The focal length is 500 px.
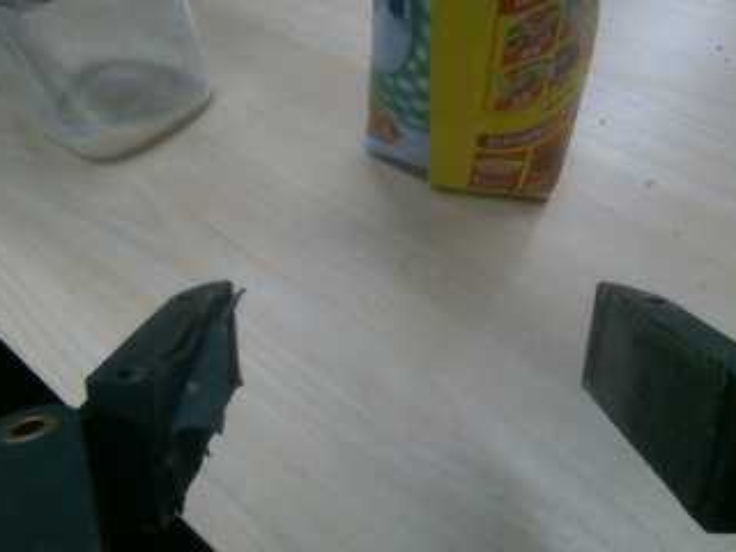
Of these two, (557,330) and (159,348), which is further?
(557,330)

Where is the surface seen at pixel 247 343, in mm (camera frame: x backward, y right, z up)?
(-157, -38, -21)

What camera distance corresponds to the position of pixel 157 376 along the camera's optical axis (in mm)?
65

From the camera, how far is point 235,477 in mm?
133

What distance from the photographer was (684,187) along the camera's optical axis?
19.3 cm

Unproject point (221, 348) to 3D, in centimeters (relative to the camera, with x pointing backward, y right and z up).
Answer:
(-8.7, -2.6, -1.3)

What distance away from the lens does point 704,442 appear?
0.070m

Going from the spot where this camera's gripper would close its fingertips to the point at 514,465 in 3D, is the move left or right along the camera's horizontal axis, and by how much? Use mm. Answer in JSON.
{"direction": "right", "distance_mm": 30}

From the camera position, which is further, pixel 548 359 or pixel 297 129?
pixel 297 129

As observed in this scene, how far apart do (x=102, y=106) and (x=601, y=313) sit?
19.2 centimetres

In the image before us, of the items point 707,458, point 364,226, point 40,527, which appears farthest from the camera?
point 364,226

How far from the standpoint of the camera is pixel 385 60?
157 millimetres

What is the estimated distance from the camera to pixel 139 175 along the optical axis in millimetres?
205

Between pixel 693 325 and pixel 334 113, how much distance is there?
18.0cm

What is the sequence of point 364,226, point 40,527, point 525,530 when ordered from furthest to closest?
point 364,226
point 525,530
point 40,527

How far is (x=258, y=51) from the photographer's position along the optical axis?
0.843 ft

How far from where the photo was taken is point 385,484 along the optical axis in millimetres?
129

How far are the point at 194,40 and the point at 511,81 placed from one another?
14.3cm

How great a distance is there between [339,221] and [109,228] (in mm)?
88

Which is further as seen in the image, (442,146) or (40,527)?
(442,146)

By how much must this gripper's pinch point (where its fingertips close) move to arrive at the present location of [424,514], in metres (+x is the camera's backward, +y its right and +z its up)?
(-0.012, 0.006, -0.051)

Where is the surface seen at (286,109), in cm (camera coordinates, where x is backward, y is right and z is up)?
(-22.8, -3.7, 7.6)

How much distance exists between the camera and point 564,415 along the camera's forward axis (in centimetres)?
14.0

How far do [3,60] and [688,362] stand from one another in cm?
22.6

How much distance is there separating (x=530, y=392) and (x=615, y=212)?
0.085m

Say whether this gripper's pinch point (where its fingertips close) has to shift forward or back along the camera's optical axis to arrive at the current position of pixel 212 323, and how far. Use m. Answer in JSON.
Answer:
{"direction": "back", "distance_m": 0.026}

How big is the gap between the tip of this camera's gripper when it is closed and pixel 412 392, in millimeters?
41
